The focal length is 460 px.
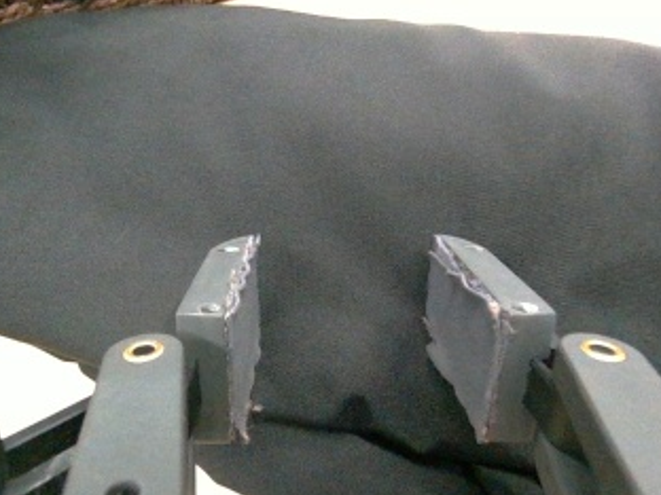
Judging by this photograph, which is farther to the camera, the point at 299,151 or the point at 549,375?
the point at 299,151

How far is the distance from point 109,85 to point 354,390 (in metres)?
0.12

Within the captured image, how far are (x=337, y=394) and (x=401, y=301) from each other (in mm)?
25

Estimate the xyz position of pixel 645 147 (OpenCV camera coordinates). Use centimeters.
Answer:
(7.5, -2.4, 11.2)

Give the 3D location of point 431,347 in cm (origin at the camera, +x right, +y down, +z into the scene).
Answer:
(2.1, 2.1, 9.7)

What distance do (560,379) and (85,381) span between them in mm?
127

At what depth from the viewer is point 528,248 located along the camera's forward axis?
0.11m

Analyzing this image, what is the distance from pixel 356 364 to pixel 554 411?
42 mm

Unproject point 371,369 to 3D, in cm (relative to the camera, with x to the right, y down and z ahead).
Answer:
(0.9, 2.6, 9.8)

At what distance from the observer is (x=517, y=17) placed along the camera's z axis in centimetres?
20.8

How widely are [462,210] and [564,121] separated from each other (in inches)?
1.38

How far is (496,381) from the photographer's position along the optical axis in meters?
0.07

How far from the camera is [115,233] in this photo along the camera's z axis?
0.11m

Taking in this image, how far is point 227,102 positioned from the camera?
12.5 centimetres

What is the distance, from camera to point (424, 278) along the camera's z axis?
0.346 feet

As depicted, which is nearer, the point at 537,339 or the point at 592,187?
the point at 537,339

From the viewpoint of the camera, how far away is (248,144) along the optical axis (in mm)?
118

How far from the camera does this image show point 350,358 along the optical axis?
0.10 metres

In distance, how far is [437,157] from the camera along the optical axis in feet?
0.37

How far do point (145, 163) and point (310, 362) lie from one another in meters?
0.07
